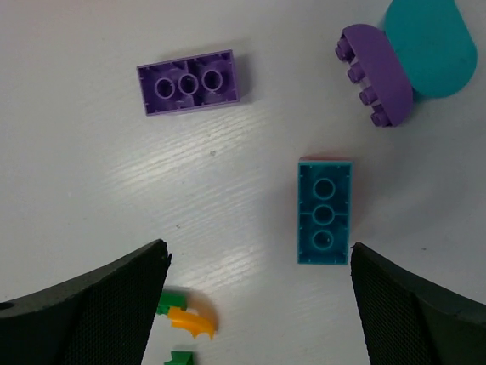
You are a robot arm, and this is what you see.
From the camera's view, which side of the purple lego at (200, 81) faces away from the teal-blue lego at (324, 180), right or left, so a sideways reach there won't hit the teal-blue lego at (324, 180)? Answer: left
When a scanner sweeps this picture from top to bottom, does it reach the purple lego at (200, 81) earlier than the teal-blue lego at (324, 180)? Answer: yes
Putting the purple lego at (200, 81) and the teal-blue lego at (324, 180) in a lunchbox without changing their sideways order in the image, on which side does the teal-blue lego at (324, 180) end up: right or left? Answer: right
